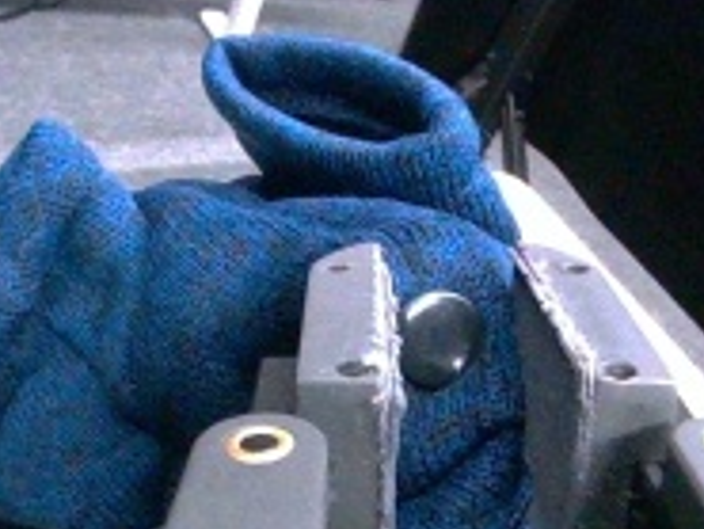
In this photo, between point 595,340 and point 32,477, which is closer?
point 595,340

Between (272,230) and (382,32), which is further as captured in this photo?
(382,32)

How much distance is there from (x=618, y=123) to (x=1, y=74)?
1263mm

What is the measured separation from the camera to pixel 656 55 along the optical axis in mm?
1573

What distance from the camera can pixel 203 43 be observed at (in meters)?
2.060

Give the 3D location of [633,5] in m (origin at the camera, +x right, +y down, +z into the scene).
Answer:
(0.554, -0.508, 1.600)

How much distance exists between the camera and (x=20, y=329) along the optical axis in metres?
0.133

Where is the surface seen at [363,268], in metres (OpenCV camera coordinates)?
(0.001, 0.000, 0.099)

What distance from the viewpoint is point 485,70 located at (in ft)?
5.914

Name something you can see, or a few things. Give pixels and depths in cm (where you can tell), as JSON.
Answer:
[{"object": "dark button", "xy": [439, 333], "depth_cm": 10.4}, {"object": "rolled cuff", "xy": [332, 123]}, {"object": "blue fabric", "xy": [142, 321], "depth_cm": 12.3}]

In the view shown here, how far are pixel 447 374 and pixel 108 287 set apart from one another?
2.19 inches

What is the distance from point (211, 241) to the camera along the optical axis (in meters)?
0.125

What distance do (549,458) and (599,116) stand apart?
1.721m

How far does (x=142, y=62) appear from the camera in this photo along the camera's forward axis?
6.296ft

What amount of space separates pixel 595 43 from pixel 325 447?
1.752m

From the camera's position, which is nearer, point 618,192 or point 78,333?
point 78,333

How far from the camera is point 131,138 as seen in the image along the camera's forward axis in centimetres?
171.4

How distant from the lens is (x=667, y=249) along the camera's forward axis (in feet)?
5.309
